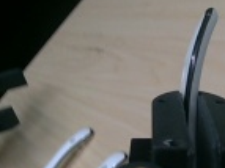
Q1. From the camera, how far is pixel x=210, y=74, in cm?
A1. 27.6 cm

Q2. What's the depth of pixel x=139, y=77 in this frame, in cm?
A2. 34.7 cm

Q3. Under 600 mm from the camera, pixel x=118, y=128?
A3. Yes

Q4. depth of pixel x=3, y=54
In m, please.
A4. 1.217 m

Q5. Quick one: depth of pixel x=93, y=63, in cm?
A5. 44.3 cm

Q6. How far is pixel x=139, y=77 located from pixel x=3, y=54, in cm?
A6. 95.8 cm

